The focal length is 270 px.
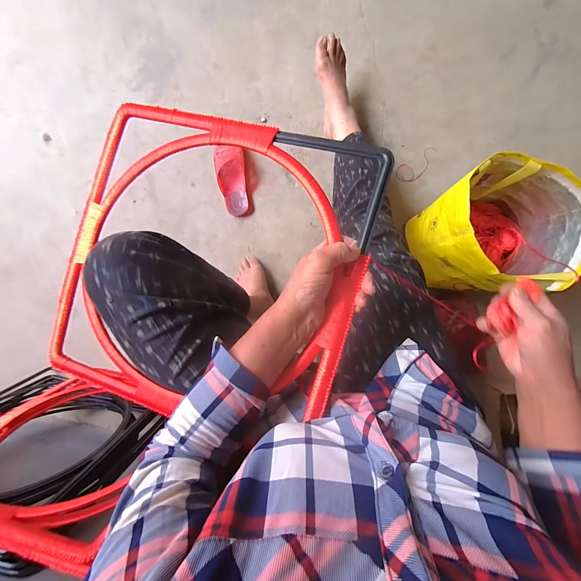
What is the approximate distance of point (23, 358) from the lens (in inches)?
37.77

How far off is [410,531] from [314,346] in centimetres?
18.7

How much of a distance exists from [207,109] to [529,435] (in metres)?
1.032

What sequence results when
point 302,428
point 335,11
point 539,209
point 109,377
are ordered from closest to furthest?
1. point 302,428
2. point 109,377
3. point 539,209
4. point 335,11

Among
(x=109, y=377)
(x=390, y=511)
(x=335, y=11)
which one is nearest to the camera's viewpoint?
(x=390, y=511)

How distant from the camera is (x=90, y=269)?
0.368 meters

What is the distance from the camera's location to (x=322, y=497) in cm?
22.1

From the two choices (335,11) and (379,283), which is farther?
(335,11)

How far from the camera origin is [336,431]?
29.8cm

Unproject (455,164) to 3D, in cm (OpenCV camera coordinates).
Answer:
(44.4, -34.1, 73.5)

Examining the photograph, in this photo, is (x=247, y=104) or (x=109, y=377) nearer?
(x=109, y=377)

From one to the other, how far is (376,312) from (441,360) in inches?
4.50

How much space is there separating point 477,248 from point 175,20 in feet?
3.594

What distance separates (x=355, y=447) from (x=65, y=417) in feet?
3.347

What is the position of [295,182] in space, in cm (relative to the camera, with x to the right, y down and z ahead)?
(1.4, -31.3, 79.2)

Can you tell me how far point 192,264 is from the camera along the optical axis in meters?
0.433

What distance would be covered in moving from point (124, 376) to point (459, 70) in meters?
1.039

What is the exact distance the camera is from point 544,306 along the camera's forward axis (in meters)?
0.363

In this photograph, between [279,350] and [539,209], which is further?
[539,209]

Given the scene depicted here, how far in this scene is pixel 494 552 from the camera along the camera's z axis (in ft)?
0.653

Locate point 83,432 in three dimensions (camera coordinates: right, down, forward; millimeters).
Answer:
(-647, 444, 852)

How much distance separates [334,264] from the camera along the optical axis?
303mm

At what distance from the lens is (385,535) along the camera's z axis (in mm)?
195
